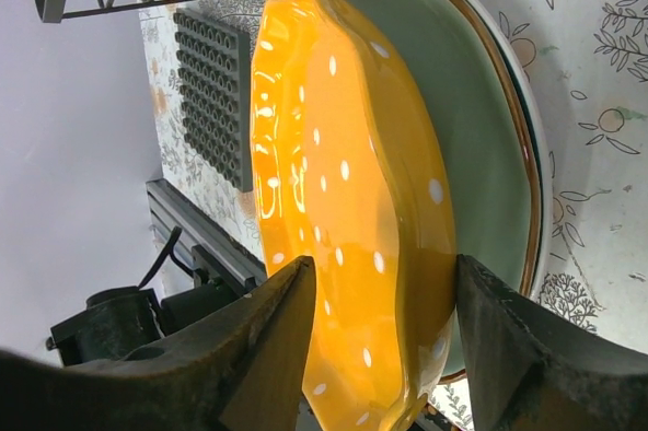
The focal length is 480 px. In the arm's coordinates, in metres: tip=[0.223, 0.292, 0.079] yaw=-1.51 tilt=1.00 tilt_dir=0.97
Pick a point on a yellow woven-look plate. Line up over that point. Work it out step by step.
Yellow woven-look plate: at (354, 209)
Where the gripper would land: (384, 264)
Gap right in the picture ~ -0.009 m
Gap up in the picture ~ 0.017 m
Picture right, in the arm's axes = (cos(yaw), sin(yaw)) = (cos(-1.51), sin(-1.51)) = (0.061, -0.998)
Picture up, in the arm's axes = (-sin(yaw), cos(yaw)) = (0.998, 0.061)
Move = gap right * picture right + gap up * picture up = -0.009 * (0.061, -0.998) + 0.017 * (0.998, 0.061) = (0.016, 0.010) m
Target = tip + move = (0.223, 0.292) + (0.016, 0.010) = (0.239, 0.302) m
Length of the move = sqrt(0.016**2 + 0.010**2) = 0.019 m
Lined up already (within 0.02 m)? 0.019 < 0.02, so yes
